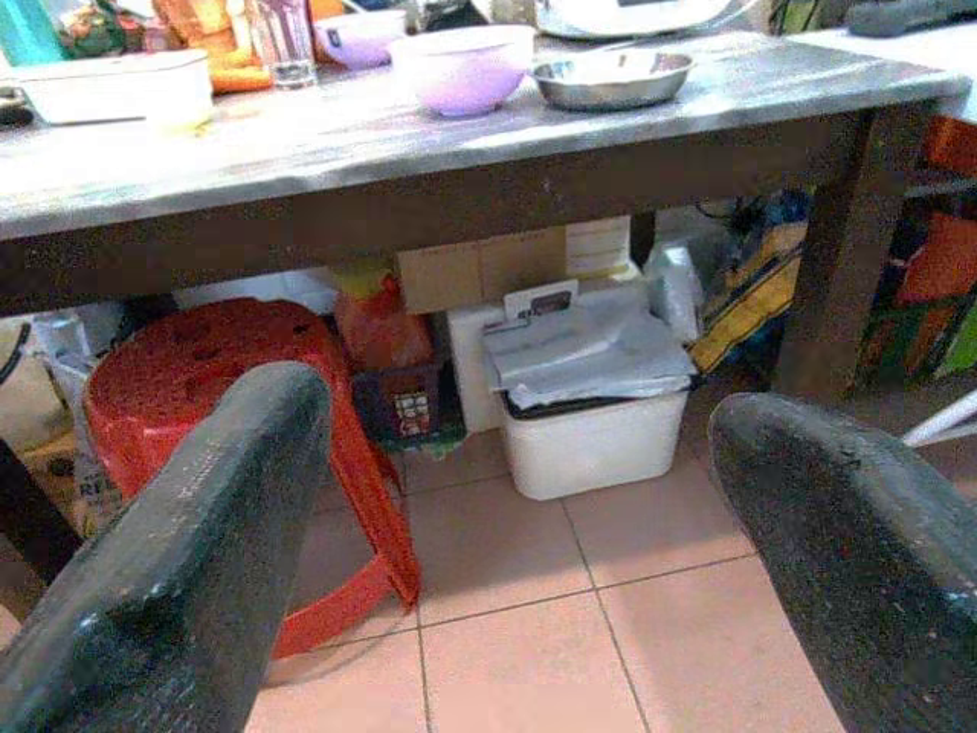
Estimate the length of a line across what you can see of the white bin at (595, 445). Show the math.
True span ≈ 30.0 cm
Endpoints: (508, 453), (676, 439)
Span in the image = √((676 - 508)² + (453 - 439)²) = 169 px
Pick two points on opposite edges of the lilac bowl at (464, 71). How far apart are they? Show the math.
True span ≈ 11.8 cm
Endpoints: (403, 80), (530, 62)
Span in the image = √((530 - 403)² + (80 - 62)²) = 128 px
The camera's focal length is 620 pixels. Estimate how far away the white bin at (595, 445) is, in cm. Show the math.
Distance = focal length · true span / span in the image = 620 · 30.0 / 169 = 110.1 cm
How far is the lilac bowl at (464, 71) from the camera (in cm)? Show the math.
Distance = focal length · true span / span in the image = 620 · 11.8 / 128 = 57.2 cm
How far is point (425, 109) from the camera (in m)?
0.64
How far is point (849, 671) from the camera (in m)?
0.07
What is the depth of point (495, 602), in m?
0.98
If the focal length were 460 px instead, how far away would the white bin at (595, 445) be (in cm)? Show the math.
Distance = focal length · true span / span in the image = 460 · 30.0 / 169 = 81.7 cm
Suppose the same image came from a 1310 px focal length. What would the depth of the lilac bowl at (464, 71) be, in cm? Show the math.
Distance = focal length · true span / span in the image = 1310 · 11.8 / 128 = 120.8 cm
